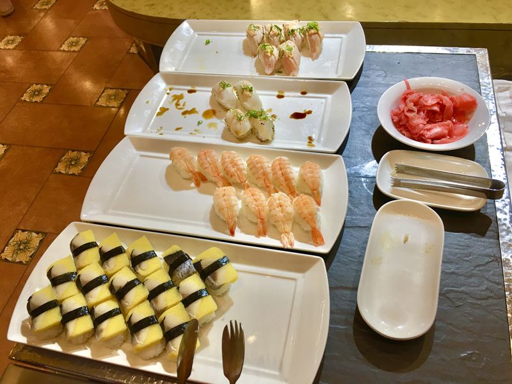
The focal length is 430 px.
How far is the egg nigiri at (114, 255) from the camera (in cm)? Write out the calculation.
Endpoints: (103, 240), (120, 269)
True size ≈ 4.7 cm
Size in the image = √((120 - 103)² + (269 - 240)²) = 34 px
Depth = focal length × true size / size in the image = 430 × 4.7 / 34 = 59.4 cm
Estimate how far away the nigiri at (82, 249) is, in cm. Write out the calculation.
Endpoints: (79, 232), (89, 264)
True size ≈ 4.8 cm
Size in the image = √((89 - 79)² + (264 - 232)²) = 34 px
Depth = focal length × true size / size in the image = 430 × 4.8 / 34 = 60.7 cm
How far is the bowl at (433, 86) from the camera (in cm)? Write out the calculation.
Endpoints: (376, 113), (490, 113)
True size ≈ 19.0 cm
Size in the image = 490 - 376 = 114 px
Depth = focal length × true size / size in the image = 430 × 19.0 / 114 = 71.7 cm
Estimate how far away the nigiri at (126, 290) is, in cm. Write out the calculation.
Endpoints: (116, 272), (138, 304)
True size ≈ 5.1 cm
Size in the image = √((138 - 116)² + (304 - 272)²) = 39 px
Depth = focal length × true size / size in the image = 430 × 5.1 / 39 = 56.2 cm
